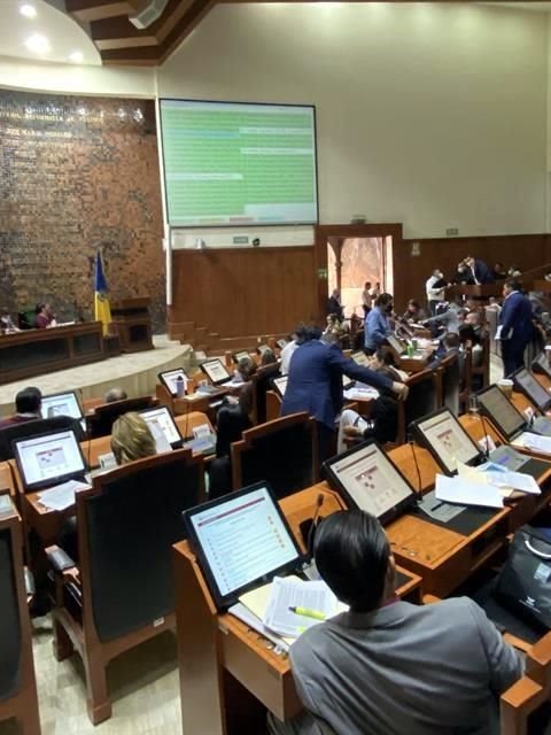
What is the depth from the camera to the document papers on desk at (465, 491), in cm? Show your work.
Opposite edges: (434, 488), (503, 497)
Actual span across the view ≈ 29.5 cm
Span in pixels = √((503 - 434)² + (497 - 488)²) = 70 px
Focal length ≈ 610 px
Depth = focal length × actual span / span in pixels = 610 × 29.5 / 70 = 257.1 cm
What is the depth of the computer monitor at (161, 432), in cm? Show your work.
Opposite edges: (152, 408), (172, 449)
Actual span across the view ≈ 30.6 cm
Span in pixels = √((172 - 152)² + (449 - 408)²) = 46 px
Depth = focal length × actual span / span in pixels = 610 × 30.6 / 46 = 405.8 cm
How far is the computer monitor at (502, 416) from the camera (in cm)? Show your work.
Opposite edges: (481, 391), (520, 433)
Actual span across the view ≈ 33.8 cm
Span in pixels = √((520 - 481)² + (433 - 391)²) = 57 px
Depth = focal length × actual span / span in pixels = 610 × 33.8 / 57 = 361.7 cm
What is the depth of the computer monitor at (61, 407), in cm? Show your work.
Opposite edges: (41, 405), (80, 405)
Actual span across the view ≈ 31.6 cm
Span in pixels = 80 - 41 = 39 px
Depth = focal length × actual span / span in pixels = 610 × 31.6 / 39 = 494.3 cm
